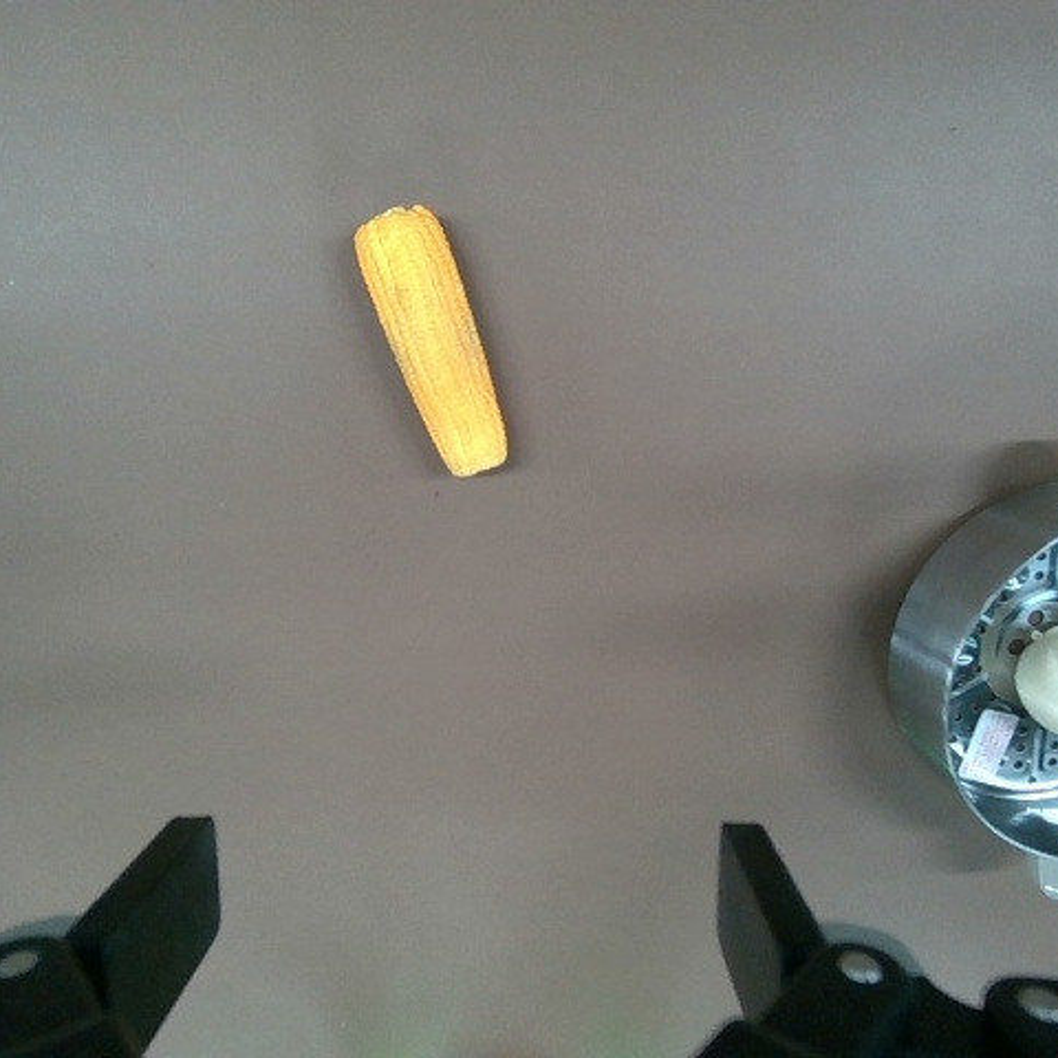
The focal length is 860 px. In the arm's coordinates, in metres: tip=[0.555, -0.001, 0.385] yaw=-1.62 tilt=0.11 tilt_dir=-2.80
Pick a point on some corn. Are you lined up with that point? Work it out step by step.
Corn: at (402, 247)
Where the gripper would land: (482, 493)
Offset right in the picture ≈ -0.040 m
Offset up in the picture ≈ 0.144 m
Picture right, in the arm's axes = (cos(yaw), sin(yaw)) = (cos(-1.62), sin(-1.62)) = (-0.049, -0.999)
Picture up, in the arm's axes = (-sin(yaw), cos(yaw)) = (0.999, -0.049)
Move = offset right × picture right + offset up × picture up = -0.040 × (-0.049, -0.999) + 0.144 × (0.999, -0.049) = (0.146, 0.033) m
New position = tip + move = (0.555, -0.001) + (0.146, 0.033) = (0.701, 0.032) m
Distance to move = √(0.146² + 0.033²) = 0.150 m
Lined up (within 0.02 m)? 0.150 ≥ 0.02, so no
